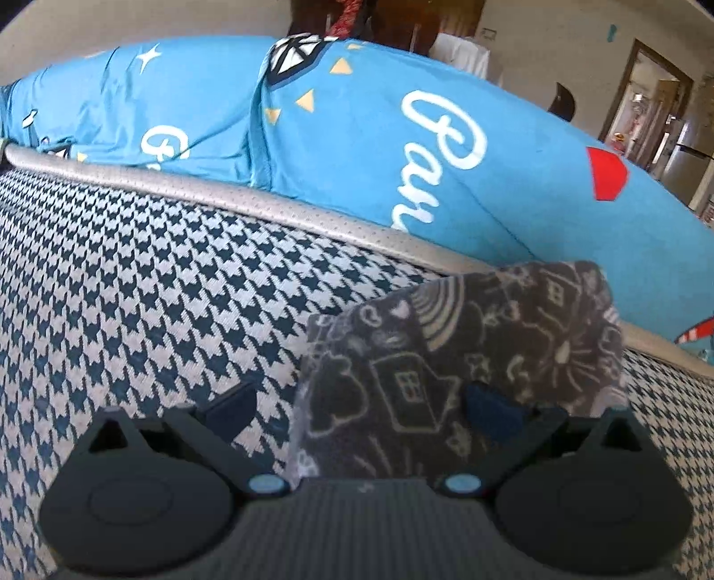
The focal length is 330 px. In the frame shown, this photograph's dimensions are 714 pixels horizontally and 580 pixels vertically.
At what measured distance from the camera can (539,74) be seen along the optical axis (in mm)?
2553

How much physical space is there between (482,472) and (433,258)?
0.770 feet

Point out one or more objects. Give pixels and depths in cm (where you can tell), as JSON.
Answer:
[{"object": "blue fabric", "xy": [347, 134], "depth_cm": 26.9}, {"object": "dark chair", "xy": [401, 18]}, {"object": "doorway", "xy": [647, 102]}, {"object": "grey cloth", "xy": [469, 357]}]

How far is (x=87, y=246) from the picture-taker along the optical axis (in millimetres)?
215

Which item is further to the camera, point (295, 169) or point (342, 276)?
point (295, 169)

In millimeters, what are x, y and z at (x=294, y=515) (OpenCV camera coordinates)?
(-13, 39, 52)

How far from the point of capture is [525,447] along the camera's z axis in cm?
7.1

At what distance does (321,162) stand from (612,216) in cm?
29.5

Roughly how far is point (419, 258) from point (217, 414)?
21.9 centimetres

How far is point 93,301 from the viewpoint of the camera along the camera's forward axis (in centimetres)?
18.3

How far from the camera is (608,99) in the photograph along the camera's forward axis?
2319 millimetres

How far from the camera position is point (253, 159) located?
0.282 meters

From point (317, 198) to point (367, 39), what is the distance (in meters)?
1.217

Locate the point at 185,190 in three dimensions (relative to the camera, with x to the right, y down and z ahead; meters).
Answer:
(-0.181, -0.118, 0.286)

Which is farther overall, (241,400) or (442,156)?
(442,156)

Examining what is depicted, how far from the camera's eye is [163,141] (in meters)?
0.288

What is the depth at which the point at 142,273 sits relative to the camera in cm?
21.0

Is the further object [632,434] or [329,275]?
[329,275]
